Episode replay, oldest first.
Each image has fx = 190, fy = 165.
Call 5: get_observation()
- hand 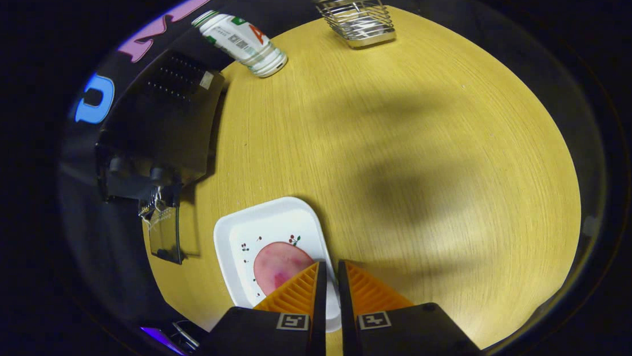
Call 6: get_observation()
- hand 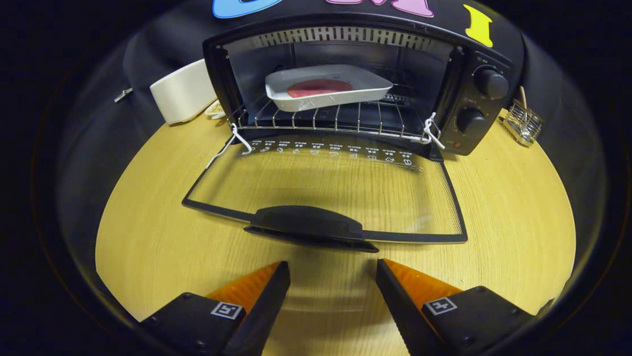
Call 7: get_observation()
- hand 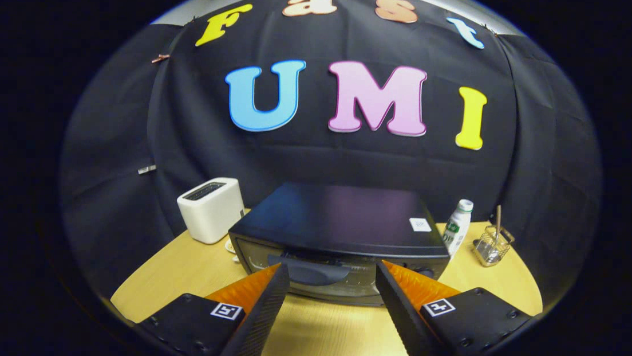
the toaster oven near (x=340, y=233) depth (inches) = 10.0
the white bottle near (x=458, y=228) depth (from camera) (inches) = 13.1
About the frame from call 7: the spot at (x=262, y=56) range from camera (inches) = 23.5
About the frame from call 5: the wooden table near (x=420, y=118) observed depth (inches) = 5.6
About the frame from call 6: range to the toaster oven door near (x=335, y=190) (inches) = 7.9
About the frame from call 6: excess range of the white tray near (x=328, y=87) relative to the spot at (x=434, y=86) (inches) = 1.9
